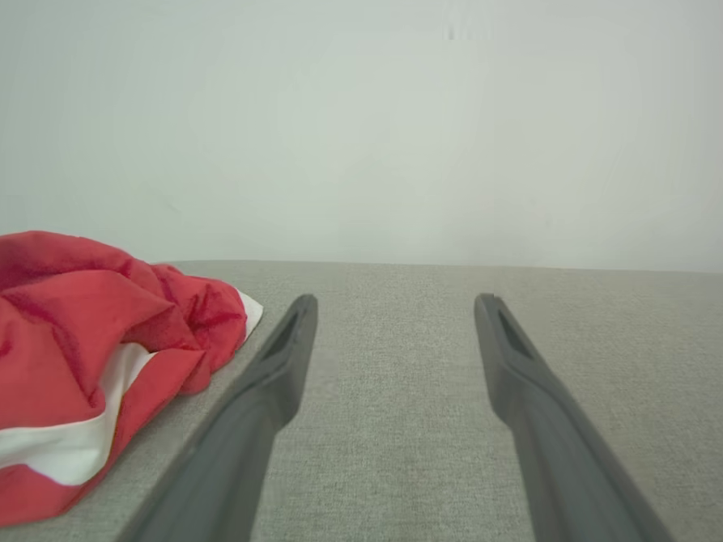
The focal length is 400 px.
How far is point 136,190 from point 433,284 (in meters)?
0.470

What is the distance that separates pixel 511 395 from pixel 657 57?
24.64 inches

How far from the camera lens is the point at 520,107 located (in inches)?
20.57

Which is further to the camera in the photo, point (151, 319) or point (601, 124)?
point (601, 124)

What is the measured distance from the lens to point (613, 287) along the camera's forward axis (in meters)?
0.386

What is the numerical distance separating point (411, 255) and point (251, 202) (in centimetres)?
25.4

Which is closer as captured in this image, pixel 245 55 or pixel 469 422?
pixel 469 422

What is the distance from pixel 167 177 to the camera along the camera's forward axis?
0.587 metres

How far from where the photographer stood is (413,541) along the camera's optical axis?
6.72 inches

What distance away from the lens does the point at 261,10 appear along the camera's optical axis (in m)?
0.499

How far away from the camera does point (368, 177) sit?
571 mm

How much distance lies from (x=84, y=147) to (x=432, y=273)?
20.57 inches

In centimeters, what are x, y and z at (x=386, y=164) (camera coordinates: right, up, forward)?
(3.7, 15.1, 56.2)

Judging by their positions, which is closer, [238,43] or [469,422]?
[469,422]

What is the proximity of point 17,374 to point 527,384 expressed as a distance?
22.0 centimetres

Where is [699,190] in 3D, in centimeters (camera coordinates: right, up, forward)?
(51.3, 12.4, 54.8)

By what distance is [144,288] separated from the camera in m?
0.254

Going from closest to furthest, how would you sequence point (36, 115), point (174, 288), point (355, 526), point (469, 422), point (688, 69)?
point (355, 526)
point (469, 422)
point (174, 288)
point (688, 69)
point (36, 115)

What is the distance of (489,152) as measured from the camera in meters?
0.548

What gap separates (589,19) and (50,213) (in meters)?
0.806

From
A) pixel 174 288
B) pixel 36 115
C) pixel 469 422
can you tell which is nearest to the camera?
pixel 469 422

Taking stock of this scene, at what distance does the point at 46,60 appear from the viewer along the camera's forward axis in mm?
532

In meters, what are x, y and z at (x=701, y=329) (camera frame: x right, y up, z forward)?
(0.297, -0.050, 0.308)
